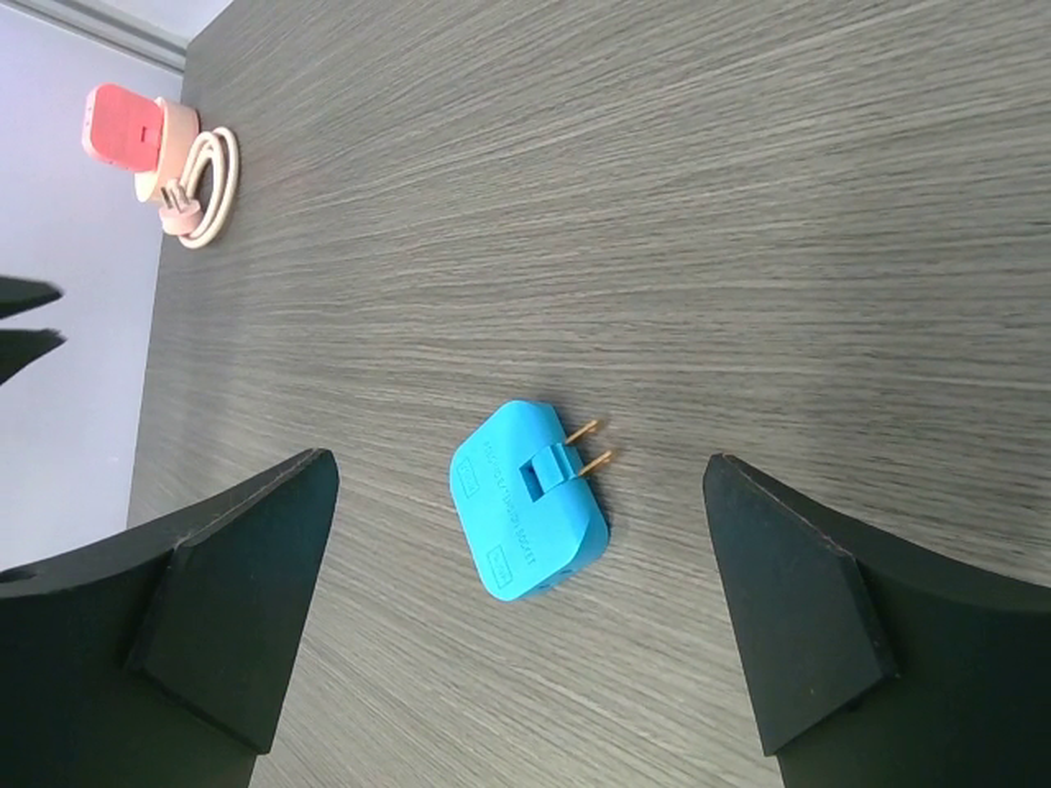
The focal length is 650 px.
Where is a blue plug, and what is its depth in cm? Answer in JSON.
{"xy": [527, 508], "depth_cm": 23.1}
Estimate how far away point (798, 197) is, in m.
0.187
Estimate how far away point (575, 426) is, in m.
0.240
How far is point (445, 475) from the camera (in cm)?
29.2
